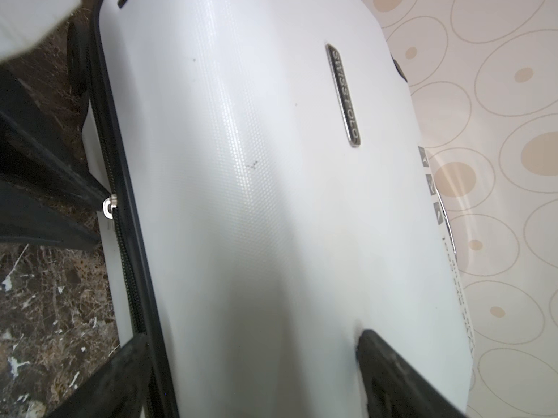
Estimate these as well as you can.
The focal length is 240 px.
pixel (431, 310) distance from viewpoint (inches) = 7
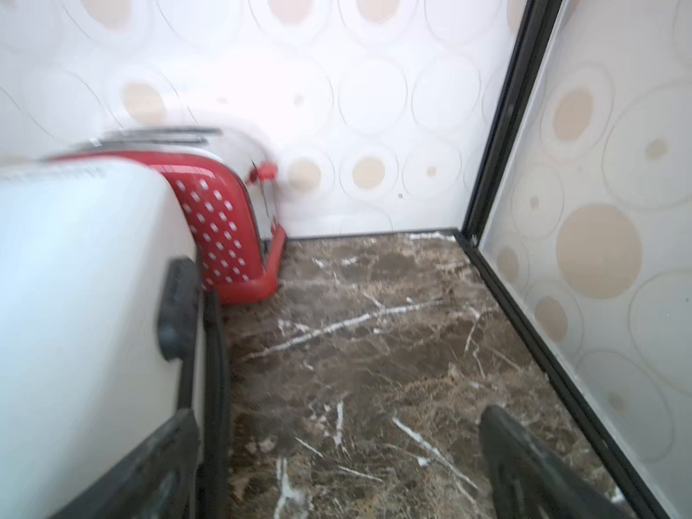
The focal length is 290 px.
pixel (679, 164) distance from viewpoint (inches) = 10
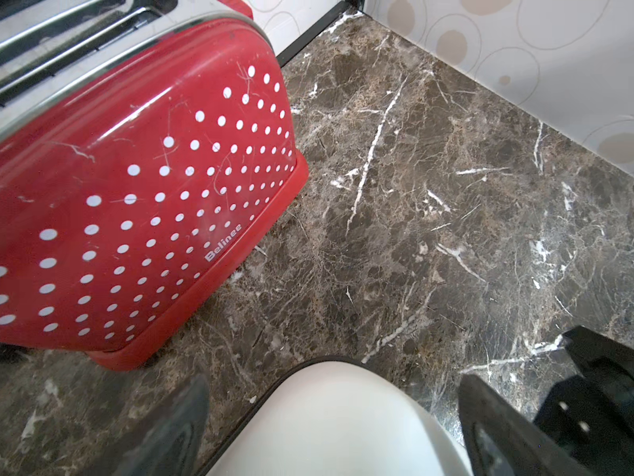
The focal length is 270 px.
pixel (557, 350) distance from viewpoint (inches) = 11
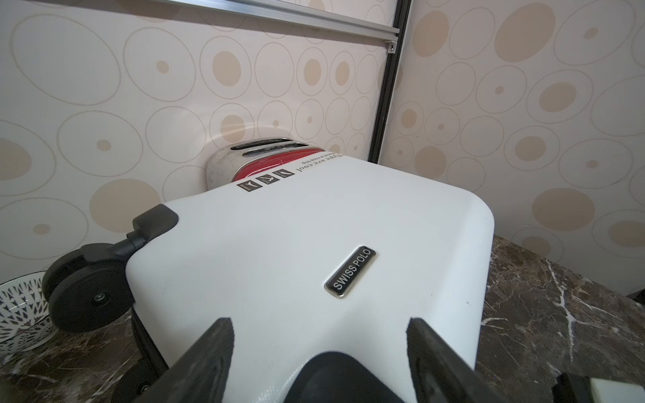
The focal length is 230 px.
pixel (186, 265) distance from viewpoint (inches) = 6
